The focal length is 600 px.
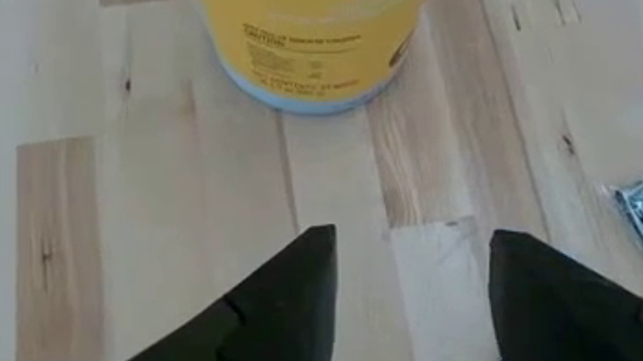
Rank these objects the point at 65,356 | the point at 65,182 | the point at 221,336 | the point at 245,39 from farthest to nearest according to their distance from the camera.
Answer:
the point at 65,182, the point at 65,356, the point at 245,39, the point at 221,336

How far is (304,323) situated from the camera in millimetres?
77

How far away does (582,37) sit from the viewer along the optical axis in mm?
326

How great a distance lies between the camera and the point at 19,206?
30.1 centimetres

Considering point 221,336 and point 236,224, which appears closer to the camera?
point 221,336

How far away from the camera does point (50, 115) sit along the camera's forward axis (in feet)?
1.030

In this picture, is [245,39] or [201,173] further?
[201,173]

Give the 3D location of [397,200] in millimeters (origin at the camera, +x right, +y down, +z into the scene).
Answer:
(38, 10, 301)

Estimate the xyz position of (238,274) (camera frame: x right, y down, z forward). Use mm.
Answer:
(-39, 44, 291)

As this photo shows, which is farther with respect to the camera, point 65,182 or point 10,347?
point 65,182

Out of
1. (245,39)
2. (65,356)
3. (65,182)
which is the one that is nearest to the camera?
(245,39)

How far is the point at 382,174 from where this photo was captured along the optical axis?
0.999ft

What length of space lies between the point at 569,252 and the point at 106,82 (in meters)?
0.252

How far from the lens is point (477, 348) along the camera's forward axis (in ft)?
0.923

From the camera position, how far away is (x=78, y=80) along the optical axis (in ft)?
1.047

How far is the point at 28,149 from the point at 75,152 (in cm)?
2.3

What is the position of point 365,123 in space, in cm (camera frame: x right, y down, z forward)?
(2.4, -3.0, 31.2)

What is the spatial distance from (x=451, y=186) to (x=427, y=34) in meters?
0.088

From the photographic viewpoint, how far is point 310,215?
29.9 cm

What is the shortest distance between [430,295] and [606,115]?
5.41 inches

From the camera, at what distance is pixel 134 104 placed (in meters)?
0.315

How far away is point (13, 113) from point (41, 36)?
1.79 inches

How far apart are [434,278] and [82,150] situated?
0.610 ft
